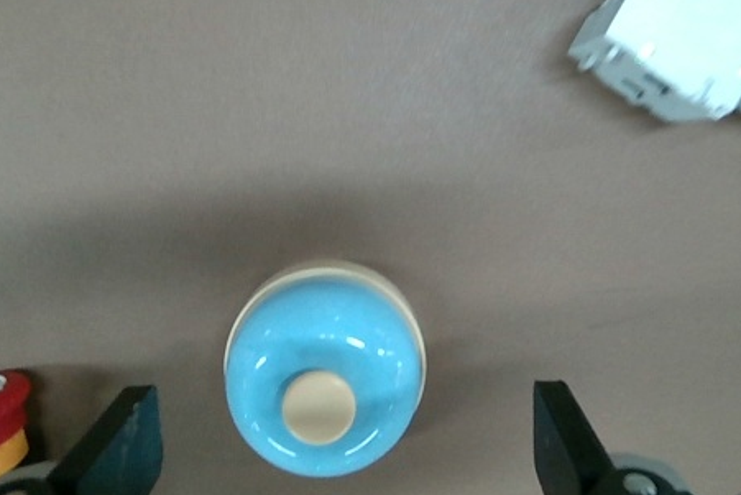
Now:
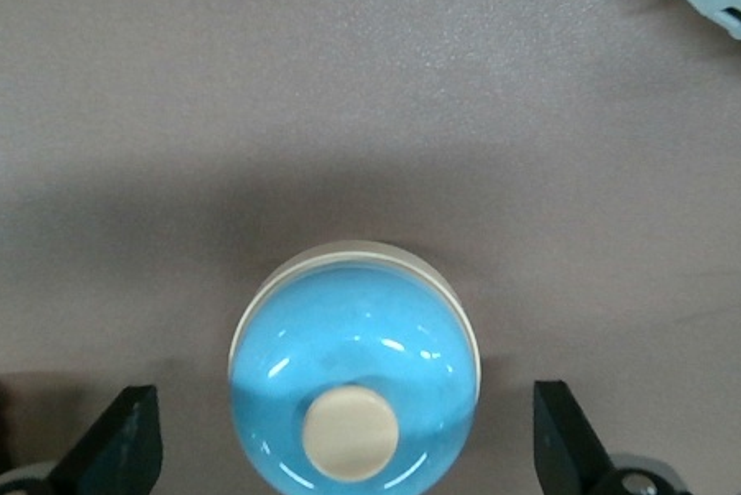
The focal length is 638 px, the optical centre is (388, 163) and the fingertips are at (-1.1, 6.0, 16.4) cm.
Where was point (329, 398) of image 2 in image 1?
[303, 382]
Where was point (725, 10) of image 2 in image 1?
[622, 82]
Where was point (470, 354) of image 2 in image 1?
[417, 350]
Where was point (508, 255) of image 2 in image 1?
[452, 272]
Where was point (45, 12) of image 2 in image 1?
[81, 72]
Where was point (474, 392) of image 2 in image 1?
[419, 380]
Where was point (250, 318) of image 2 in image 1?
[243, 320]
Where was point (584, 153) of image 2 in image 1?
[512, 192]
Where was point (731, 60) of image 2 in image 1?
[629, 120]
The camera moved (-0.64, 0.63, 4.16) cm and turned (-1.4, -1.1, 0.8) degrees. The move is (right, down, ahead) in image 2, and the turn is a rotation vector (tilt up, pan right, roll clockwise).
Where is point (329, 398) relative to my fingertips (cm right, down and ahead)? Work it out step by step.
In image 1: (303, 382)
Lens distortion: small
With the camera's turn undone = (303, 382) rotated by (1.4, 1.1, -0.8) degrees = (319, 365)
Parallax in y = 365 - 398 = -33 px
Pixels from centre = 365 - 163 = 202 px
Depth = (focal length * move down - pixels from centre * move ahead) / parallax = (638 * 0.63 - 202 * 4.16) / (-33) = (401.94 - 840.32) / (-33) = -438.38 / (-33) = 13.3 cm
Right of the camera = (x - centre x) * depth / focal length = (329 - 388) * 13.3 / 638 = -1.2 cm
Down from the camera = (y - centre y) * depth / focal length = (398 - 163) * 13.3 / 638 = 4.9 cm
Offset = (right, down, depth) - fingertips = (-1.2, 4.9, 13.3) - (-1.1, 6.0, 16.4) = (-0.1, -1.1, -3.1) cm
Between the fingers? maybe
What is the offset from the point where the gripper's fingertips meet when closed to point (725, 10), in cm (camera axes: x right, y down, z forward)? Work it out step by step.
In image 1: (622, 82)
Lens distortion: small
With the camera's turn undone = (622, 82) rotated by (1.4, 1.1, -0.8) degrees = (636, 62)
Parallax in x = 636 - 725 = -89 px
Pixels from centre = 636 - 388 = 248 px
Depth = (focal length * move right - pixels from centre * move ahead) / parallax = (638 * (-0.64) - 248 * 4.16) / (-89) = (-408.32 - 1031.68) / (-89) = -1440 / (-89) = 16.2 cm
Right of the camera = (x - centre x) * depth / focal length = (725 - 388) * 16.2 / 638 = 8.6 cm
Down from the camera = (y - centre y) * depth / focal length = (10 - 163) * 16.2 / 638 = -3.9 cm
Offset = (right, down, depth) - fingertips = (8.6, -3.9, 16.2) - (-1.1, 6.0, 16.4) = (9.7, -9.9, -0.2) cm
Between the fingers? no
